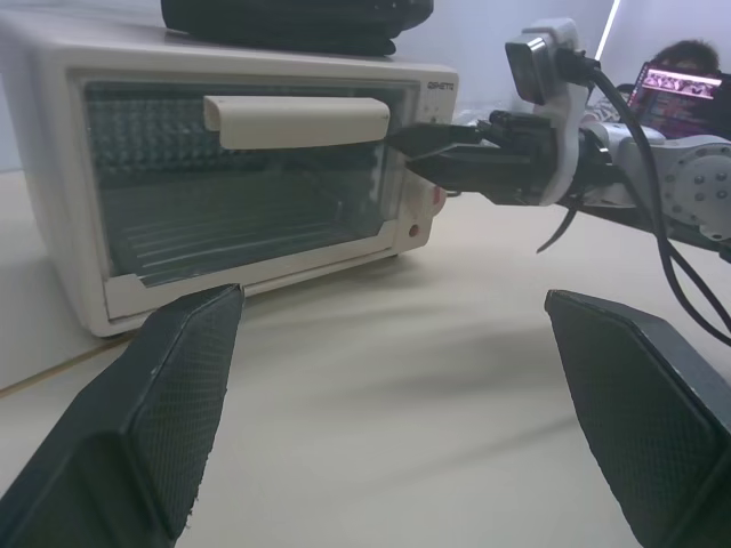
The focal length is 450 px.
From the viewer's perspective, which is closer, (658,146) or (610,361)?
(610,361)

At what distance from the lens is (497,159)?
29.7cm

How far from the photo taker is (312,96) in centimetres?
28.0

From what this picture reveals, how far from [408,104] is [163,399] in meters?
0.303

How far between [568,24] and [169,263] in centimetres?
28.4

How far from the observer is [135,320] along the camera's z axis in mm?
275

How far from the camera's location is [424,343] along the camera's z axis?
0.331 metres

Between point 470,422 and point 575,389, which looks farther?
point 470,422

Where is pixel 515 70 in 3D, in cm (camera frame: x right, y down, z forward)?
(9.6, -13.1, 28.5)

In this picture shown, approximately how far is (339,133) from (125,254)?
5.76 inches

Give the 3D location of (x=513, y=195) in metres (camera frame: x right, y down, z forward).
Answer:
(0.102, -0.055, 0.310)

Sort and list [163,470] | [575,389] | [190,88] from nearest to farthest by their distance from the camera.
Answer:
1. [163,470]
2. [575,389]
3. [190,88]

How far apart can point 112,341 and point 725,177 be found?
402mm

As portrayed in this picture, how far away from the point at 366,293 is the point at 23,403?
0.239m

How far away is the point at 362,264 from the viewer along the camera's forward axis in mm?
419

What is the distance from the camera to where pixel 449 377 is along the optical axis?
0.979ft

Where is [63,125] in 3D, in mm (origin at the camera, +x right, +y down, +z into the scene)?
(-140, -70, 207)

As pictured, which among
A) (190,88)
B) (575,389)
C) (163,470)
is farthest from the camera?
(190,88)

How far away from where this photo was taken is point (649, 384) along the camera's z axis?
0.224 feet

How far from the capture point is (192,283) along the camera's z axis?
0.960 ft

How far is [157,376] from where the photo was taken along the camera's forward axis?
0.208 ft

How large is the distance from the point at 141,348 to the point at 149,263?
225 mm
